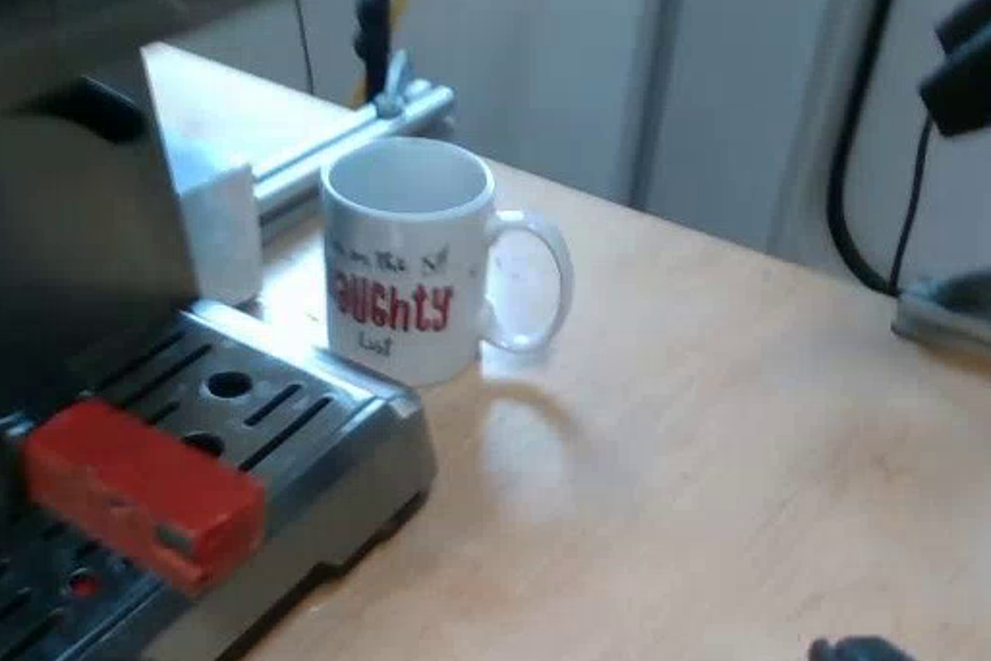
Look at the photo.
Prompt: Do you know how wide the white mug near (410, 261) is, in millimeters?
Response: 116 mm

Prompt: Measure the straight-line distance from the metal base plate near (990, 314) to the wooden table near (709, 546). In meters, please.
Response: 0.235 m

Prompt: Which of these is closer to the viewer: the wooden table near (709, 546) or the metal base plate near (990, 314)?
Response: the wooden table

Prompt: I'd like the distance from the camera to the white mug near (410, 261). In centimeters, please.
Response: 53.2 cm

